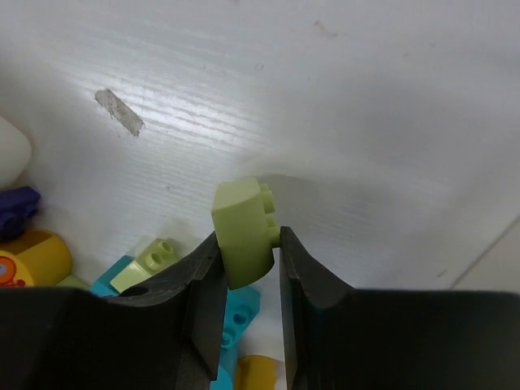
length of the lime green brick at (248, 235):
4.4 centimetres
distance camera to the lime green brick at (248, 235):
12.5 centimetres
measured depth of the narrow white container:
17.2 centimetres
